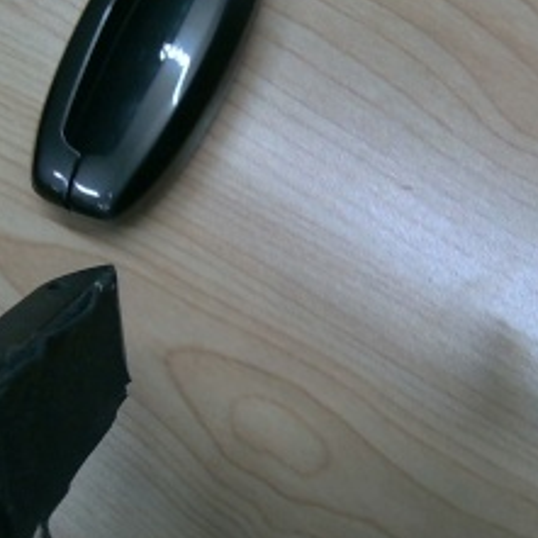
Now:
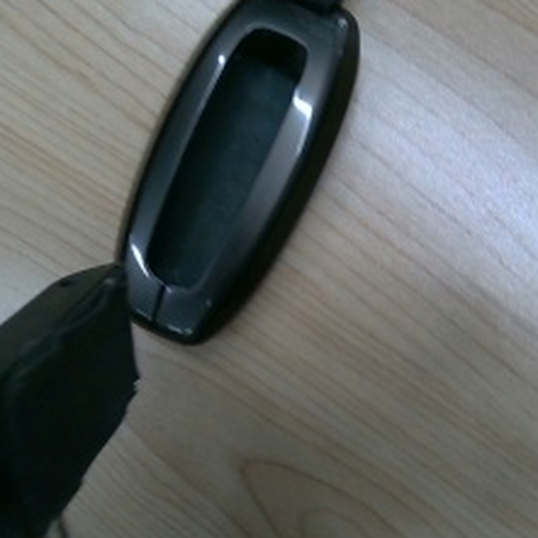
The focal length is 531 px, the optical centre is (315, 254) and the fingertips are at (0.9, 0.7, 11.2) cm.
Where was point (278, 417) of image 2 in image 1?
[203, 302]
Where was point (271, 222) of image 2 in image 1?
[182, 106]
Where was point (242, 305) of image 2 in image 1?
[161, 188]
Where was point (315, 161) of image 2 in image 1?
[223, 53]
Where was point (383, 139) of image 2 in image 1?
[293, 35]
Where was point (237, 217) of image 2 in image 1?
[146, 97]
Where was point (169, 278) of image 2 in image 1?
[85, 149]
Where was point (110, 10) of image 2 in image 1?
out of view
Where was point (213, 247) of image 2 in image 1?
[126, 120]
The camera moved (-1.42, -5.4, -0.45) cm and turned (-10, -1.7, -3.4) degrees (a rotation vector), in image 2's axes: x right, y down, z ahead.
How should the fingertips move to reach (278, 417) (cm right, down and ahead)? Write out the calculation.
Same point in image 1: (203, 302)
Lens distortion: small
With the camera's turn undone = (203, 302) rotated by (10, 1.7, 3.4) degrees = (219, 203)
Shift in y = 203 − 417 = -214 px
Pixels from centre = 203 − 254 = -51 px
Depth = (focal length × move down − pixels from centre × move ahead) ÷ shift = (531 × (-5.4) − (-51) × (-0.45)) ÷ (-214) = (-2867.4 − 22.95) ÷ (-214) = -2890.35 ÷ (-214) = 13.5 cm
Right of the camera = (x − centre x) × depth ÷ focal length = (278 − 315) × 13.5 ÷ 531 = -0.9 cm
Down from the camera = (y − centre y) × depth ÷ focal length = (417 − 254) × 13.5 ÷ 531 = 4.1 cm
From the fingertips = (right, down, depth) − fingertips = (-0.9, 4.1, 13.5) − (0.9, 0.7, 11.2) = (-1.8, 3.4, 2.3) cm
Between the fingers? no
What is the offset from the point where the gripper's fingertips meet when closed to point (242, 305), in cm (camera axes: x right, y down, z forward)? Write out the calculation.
Same point in image 1: (161, 188)
Lens distortion: small
With the camera's turn undone = (161, 188) rotated by (10, 1.7, 3.4) degrees = (179, 83)
Shift in y = 83 − 305 = -222 px
Pixels from centre = 83 − 254 = -171 px
Depth = (focal length × move down − pixels from centre × move ahead) ÷ shift = (531 × (-5.4) − (-171) × (-0.45)) ÷ (-222) = (-2867.4 − 76.95) ÷ (-222) = -2944.35 ÷ (-222) = 13.3 cm
Right of the camera = (x − centre x) × depth ÷ focal length = (242 − 315) × 13.3 ÷ 531 = -1.8 cm
Down from the camera = (y − centre y) × depth ÷ focal length = (305 − 254) × 13.3 ÷ 531 = 1.3 cm
From the fingertips = (right, down, depth) − fingertips = (-1.8, 1.3, 13.3) − (0.9, 0.7, 11.2) = (-2.7, 0.6, 2.1) cm
Between the fingers? no
